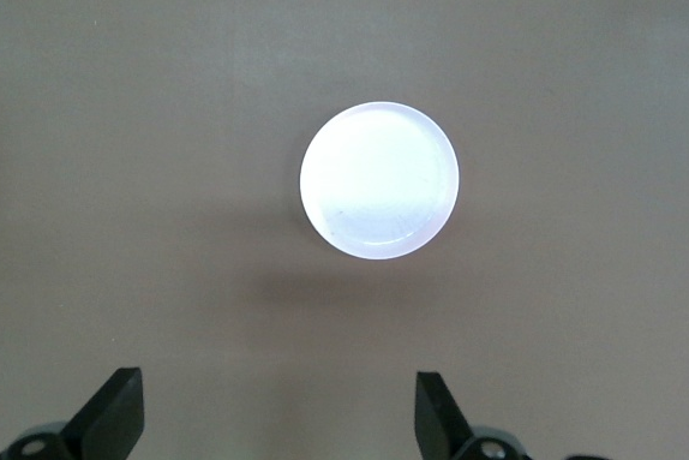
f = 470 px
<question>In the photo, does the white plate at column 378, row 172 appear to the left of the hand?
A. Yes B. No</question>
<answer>B</answer>
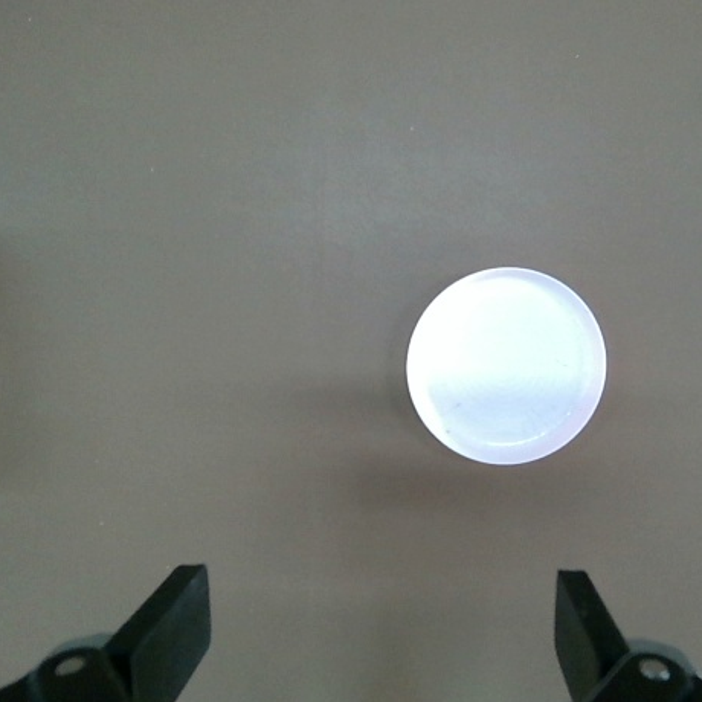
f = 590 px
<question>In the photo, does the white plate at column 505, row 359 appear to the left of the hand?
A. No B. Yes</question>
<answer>A</answer>
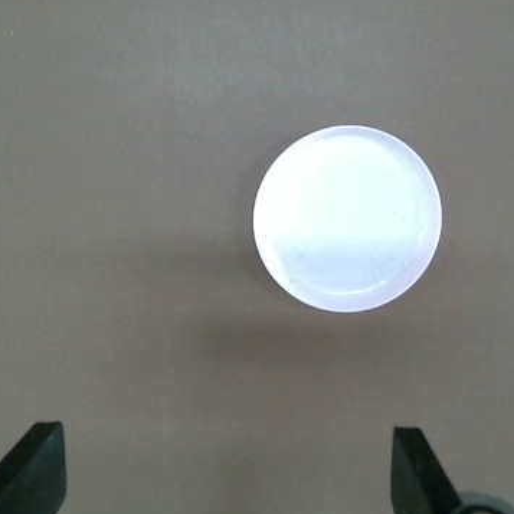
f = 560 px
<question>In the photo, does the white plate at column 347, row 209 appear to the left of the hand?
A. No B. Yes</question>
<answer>A</answer>
